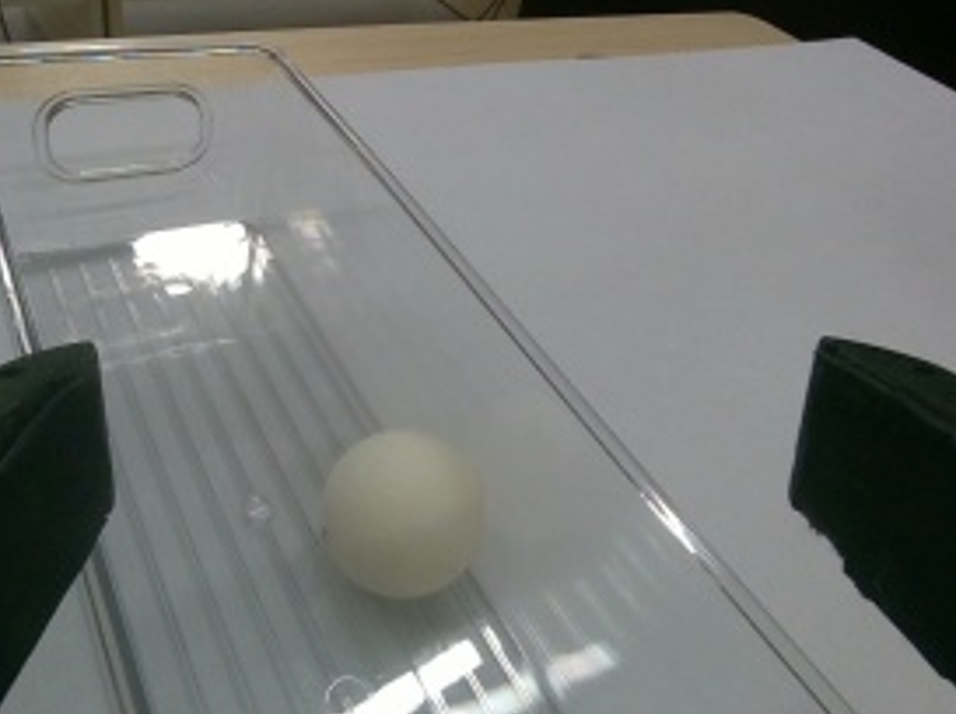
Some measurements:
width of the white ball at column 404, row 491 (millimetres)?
39 mm
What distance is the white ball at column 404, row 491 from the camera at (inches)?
7.0 in
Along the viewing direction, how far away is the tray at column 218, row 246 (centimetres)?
28.7 cm
